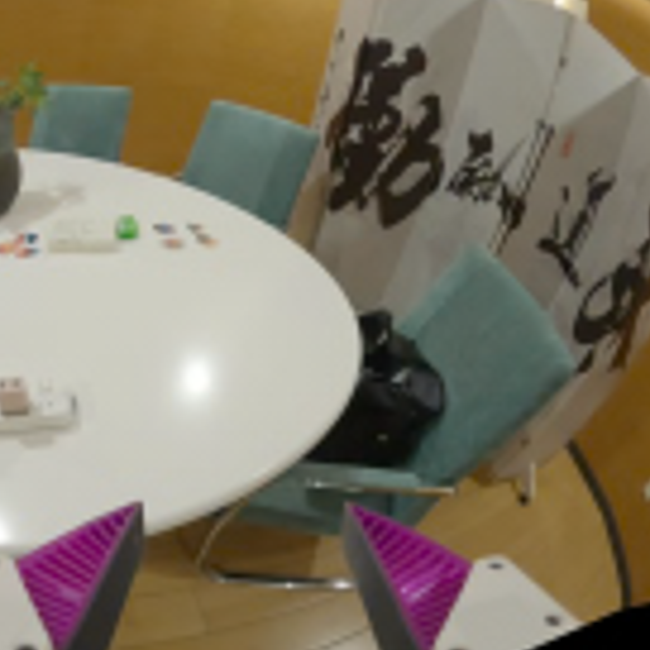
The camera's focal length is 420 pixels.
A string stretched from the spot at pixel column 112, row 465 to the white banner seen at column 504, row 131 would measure 152.0 centimetres.
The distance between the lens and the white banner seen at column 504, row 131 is 128.3 centimetres.
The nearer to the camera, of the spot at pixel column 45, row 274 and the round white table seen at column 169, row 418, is the round white table seen at column 169, row 418.
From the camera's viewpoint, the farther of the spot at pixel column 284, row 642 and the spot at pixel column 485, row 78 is the spot at pixel column 485, row 78.
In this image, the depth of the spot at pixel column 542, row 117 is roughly 113.1 centimetres.
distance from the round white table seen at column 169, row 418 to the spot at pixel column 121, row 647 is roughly 84.3 centimetres
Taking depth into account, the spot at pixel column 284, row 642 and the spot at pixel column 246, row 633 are 11.8 centimetres apart.
